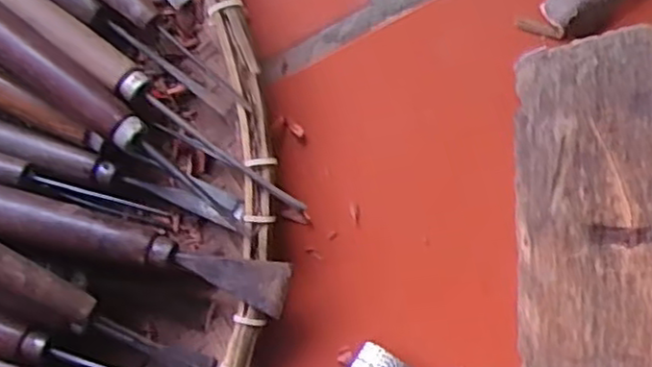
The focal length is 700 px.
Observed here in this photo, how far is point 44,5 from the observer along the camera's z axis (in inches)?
13.57

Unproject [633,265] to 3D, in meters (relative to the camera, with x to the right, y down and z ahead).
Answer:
(0.112, 0.030, 0.250)

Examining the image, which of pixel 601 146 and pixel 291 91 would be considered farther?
pixel 291 91

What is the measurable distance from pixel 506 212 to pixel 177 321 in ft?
0.574

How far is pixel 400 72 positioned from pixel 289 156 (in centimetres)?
6.8

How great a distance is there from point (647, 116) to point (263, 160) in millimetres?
170

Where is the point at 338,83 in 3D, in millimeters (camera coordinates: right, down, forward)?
(6, -50, 346)

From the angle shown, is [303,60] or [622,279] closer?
[622,279]

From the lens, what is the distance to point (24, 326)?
33.9cm

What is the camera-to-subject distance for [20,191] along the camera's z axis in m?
0.337

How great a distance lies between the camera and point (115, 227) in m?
0.329

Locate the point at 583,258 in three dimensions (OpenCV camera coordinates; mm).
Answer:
(103, 30, 275)

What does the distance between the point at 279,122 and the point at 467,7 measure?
0.352ft

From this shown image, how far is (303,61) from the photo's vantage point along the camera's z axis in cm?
34.7

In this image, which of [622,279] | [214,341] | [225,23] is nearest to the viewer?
[622,279]

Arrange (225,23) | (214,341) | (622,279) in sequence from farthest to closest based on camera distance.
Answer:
(214,341), (225,23), (622,279)

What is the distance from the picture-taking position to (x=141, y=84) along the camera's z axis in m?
0.338

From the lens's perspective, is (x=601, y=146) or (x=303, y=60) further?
(x=303, y=60)

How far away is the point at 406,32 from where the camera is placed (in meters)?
0.338

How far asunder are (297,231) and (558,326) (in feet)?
0.432

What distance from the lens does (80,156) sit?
0.346 m

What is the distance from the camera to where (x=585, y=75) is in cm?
27.0

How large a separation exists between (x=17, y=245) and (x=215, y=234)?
0.090 meters
